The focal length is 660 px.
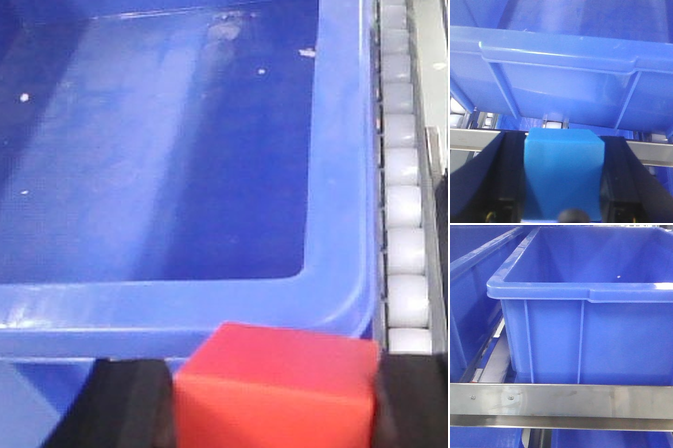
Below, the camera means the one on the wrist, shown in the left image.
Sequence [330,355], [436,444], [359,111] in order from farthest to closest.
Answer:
1. [359,111]
2. [330,355]
3. [436,444]

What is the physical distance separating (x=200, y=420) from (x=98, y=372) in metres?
0.018

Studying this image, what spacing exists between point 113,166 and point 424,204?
8.80 inches

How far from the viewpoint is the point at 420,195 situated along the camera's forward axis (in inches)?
16.92

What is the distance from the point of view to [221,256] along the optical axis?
16.39 inches

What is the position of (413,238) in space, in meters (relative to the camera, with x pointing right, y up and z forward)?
(0.118, -0.009, 0.407)

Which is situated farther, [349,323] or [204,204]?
[204,204]

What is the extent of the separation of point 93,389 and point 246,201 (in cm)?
34.3

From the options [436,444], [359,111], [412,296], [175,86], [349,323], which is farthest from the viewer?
[175,86]

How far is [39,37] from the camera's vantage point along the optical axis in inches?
24.99

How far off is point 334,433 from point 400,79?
18.03 inches

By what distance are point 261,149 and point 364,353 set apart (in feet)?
1.171

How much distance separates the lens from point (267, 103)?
508mm

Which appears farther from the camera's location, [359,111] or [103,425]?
[359,111]

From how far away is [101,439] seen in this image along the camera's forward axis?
0.093 metres

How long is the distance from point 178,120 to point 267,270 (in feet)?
0.554

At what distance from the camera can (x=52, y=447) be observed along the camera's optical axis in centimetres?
9.2

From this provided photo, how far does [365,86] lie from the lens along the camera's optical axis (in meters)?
0.227

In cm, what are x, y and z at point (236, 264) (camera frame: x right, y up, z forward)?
(0.8, -2.5, 41.0)

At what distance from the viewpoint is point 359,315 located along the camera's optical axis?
0.174 meters

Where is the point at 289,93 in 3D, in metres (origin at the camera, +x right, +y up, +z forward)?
(0.051, 0.100, 0.510)

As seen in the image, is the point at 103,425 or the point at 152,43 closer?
the point at 103,425

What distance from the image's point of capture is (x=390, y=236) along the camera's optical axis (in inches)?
16.28
